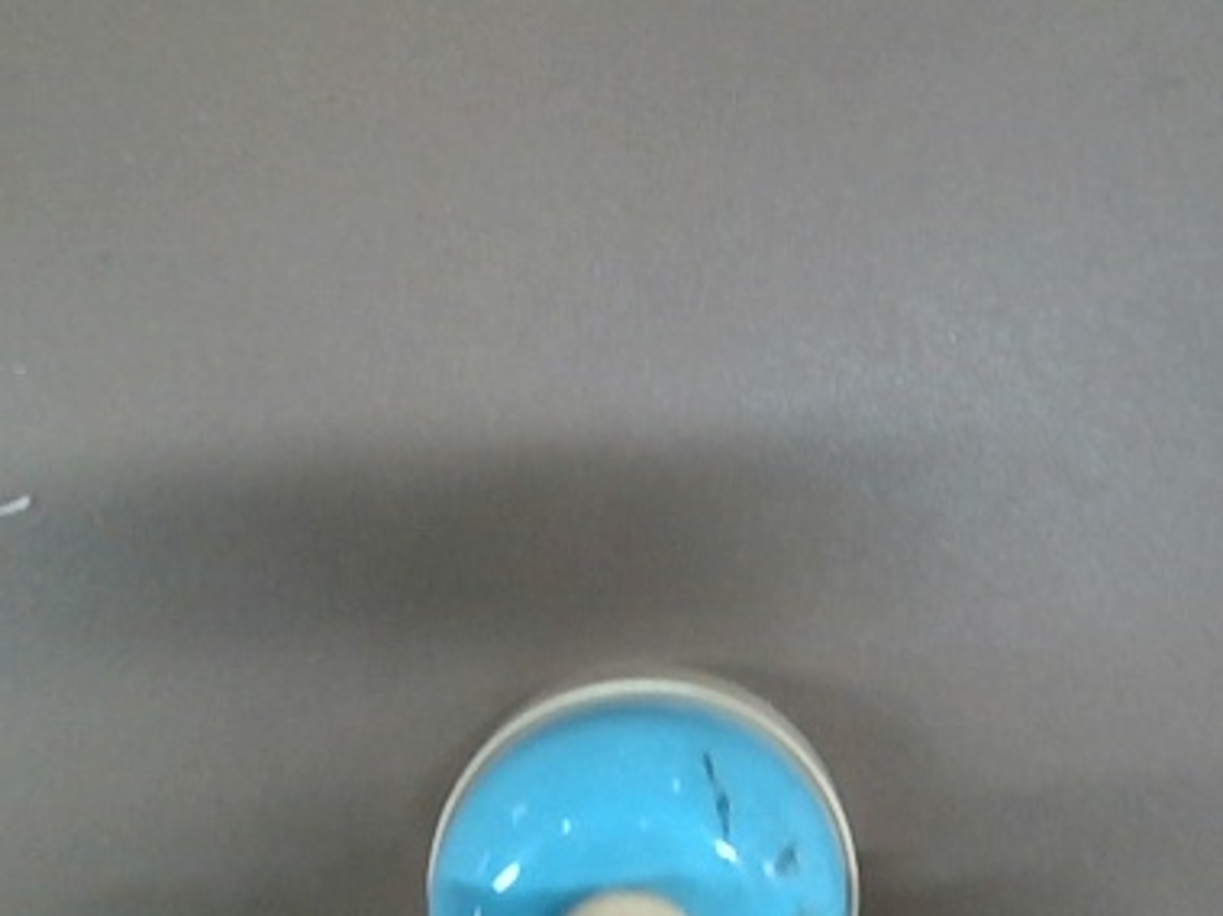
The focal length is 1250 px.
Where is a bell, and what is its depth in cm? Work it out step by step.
Pixel: (646, 901)
Edge pixels: (430, 901), (856, 901)
Apparent span = 856 - 430 = 426 px
Actual span: about 5.8 cm
Distance from the camera = focal length * actual span / apparent span = 1250 * 5.8 / 426 = 17.0 cm
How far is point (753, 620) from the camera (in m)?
0.193
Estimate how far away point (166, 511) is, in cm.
19.2
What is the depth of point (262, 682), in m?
0.193
